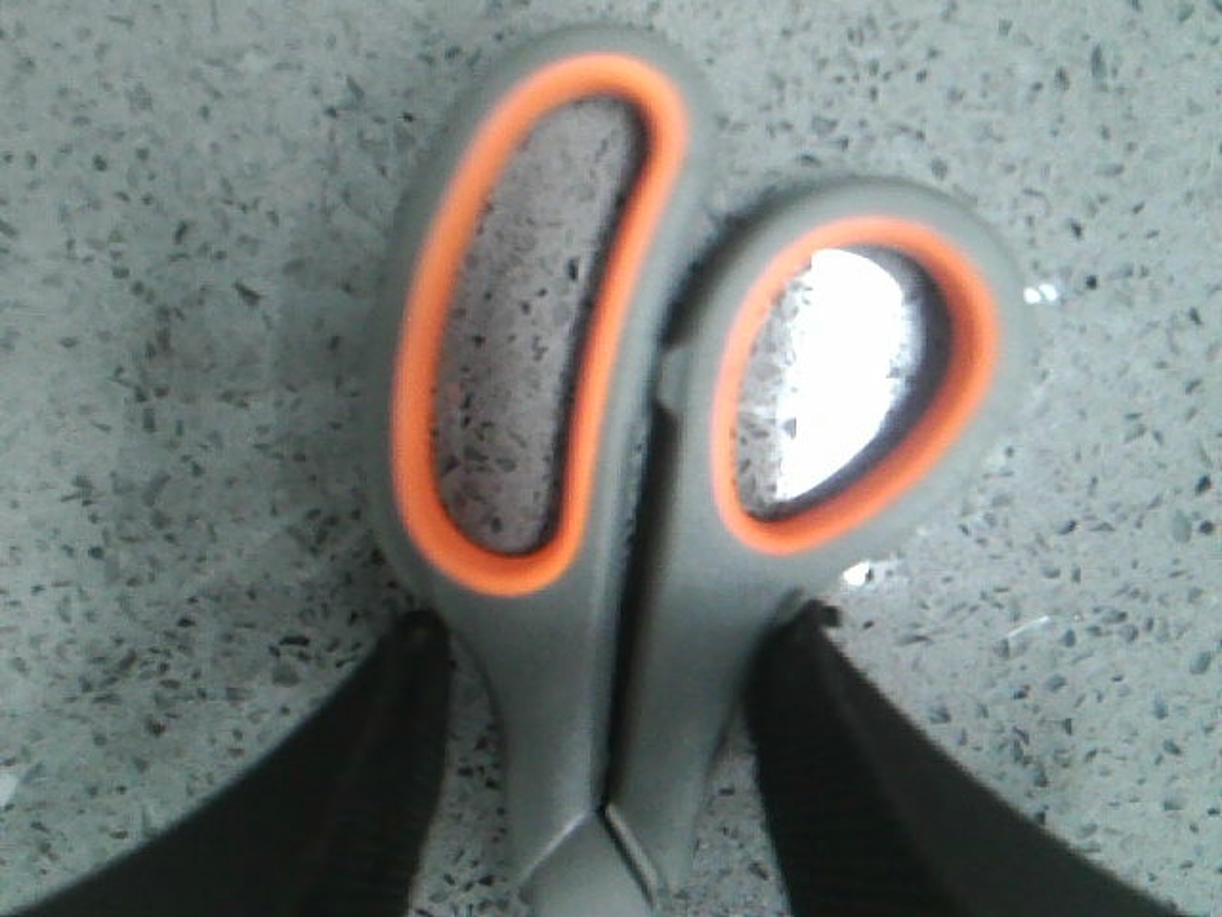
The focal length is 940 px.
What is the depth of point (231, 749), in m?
0.126
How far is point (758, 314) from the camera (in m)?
0.117
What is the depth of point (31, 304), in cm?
12.1
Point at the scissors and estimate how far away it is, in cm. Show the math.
Location: (617, 660)
Edges: (406, 582), (986, 444)
Size in pixels = sqrt((986 - 406)^2 + (582 - 444)^2) = 596 px
Actual size ≈ 7.5 cm
Depth = focal length * actual size / size in pixels = 940 * 7.5 / 596 = 11.8 cm
